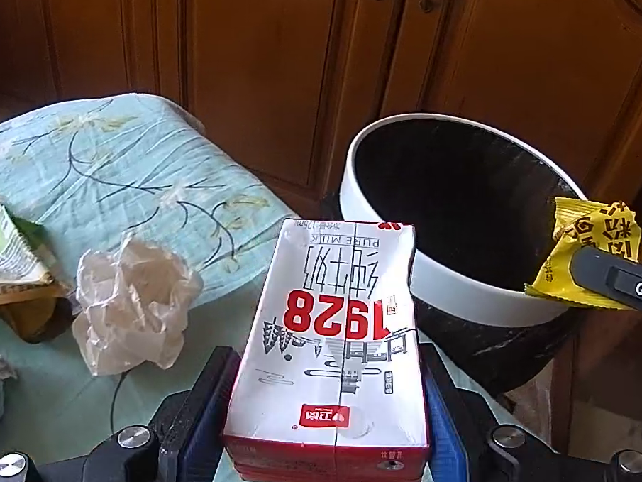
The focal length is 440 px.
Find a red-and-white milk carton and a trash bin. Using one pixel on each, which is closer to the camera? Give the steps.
Red-and-white milk carton: at (335, 338), depth ~ 11.1 cm
Trash bin: at (484, 303), depth ~ 22.9 cm
Depths: 11.1 < 22.9
Answer: red-and-white milk carton
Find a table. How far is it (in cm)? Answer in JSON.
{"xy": [48, 422], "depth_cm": 16.7}
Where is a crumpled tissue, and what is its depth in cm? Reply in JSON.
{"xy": [136, 303], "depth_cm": 17.7}
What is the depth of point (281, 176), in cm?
85.1
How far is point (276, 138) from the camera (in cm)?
79.5
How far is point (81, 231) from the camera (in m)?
0.254
